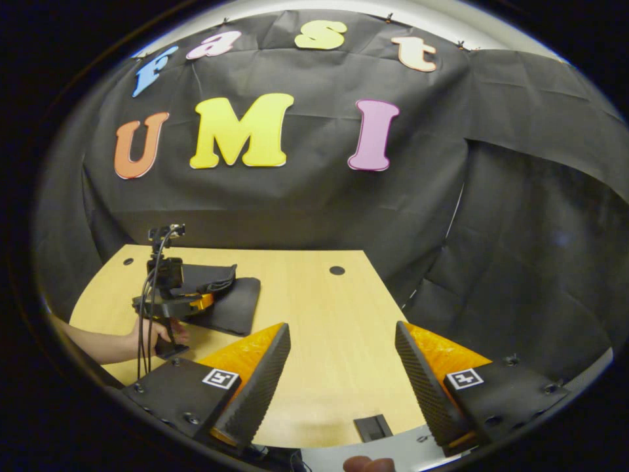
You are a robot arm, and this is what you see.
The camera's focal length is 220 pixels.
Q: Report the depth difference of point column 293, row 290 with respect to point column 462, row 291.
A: -12.9 centimeters.
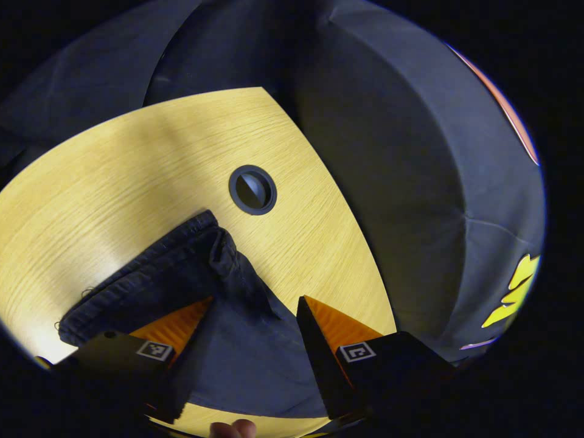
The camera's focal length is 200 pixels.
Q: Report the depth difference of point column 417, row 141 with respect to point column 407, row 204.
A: -8.6 centimeters.
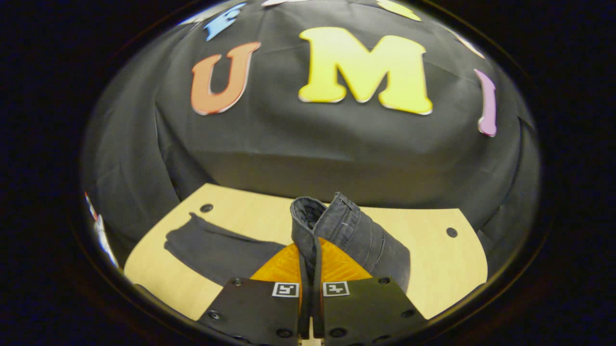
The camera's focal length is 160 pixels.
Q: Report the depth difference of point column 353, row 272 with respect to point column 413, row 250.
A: -20.0 centimeters.
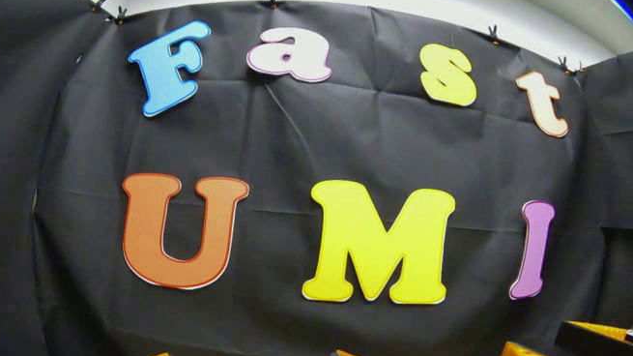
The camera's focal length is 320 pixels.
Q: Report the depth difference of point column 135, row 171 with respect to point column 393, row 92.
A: -12.1 centimeters.
